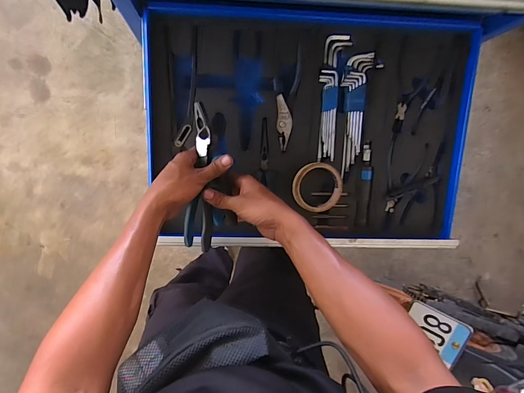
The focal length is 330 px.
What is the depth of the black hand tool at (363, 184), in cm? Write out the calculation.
Opposite edges: (369, 141), (361, 225)
True span parallel to the image plane ~ 16.8 cm
Span in the image = sqrt((369 - 361)**2 + (225 - 141)**2) = 84 px
Depth = focal length * true span / span in the image = 330 * 16.8 / 84 = 66.0 cm
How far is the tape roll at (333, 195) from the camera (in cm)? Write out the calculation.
Opposite edges: (317, 161), (317, 213)
True span parallel to the image plane ~ 10.0 cm
Span in the image = 213 - 161 = 52 px
Depth = focal length * true span / span in the image = 330 * 10.0 / 52 = 63.5 cm
